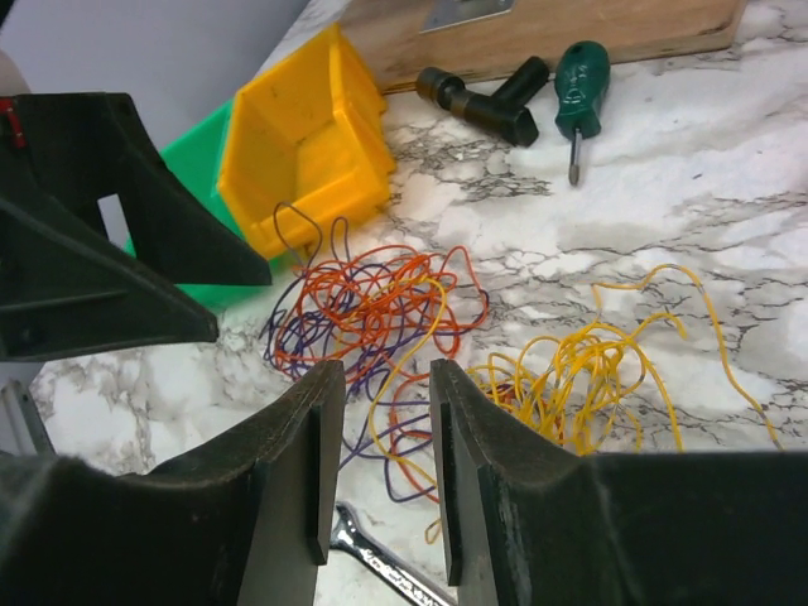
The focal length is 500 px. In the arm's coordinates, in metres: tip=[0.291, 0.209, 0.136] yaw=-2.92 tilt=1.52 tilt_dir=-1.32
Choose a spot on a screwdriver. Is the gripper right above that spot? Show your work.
Screwdriver: at (581, 89)
Spot straight below the gripper: (529, 477)
Offset right in the picture ≈ 0.082 m
Offset up in the picture ≈ 0.209 m
Picture right, in the arm's axes = (cos(yaw), sin(yaw)) = (cos(-2.92), sin(-2.92)) = (-0.976, -0.220)
Picture up, in the arm's axes = (-sin(yaw), cos(yaw)) = (0.220, -0.976)
Move = offset right · picture right + offset up · picture up = 0.082 · (-0.976, -0.220) + 0.209 · (0.220, -0.976) = (-0.034, -0.222) m
New position = tip + move = (0.291, 0.209) + (-0.034, -0.222) = (0.257, -0.013) m
Distance to move = √((-0.034)² + (-0.222)²) = 0.225 m
Lined up (within 0.02 m)? 0.225 ≥ 0.02, so no
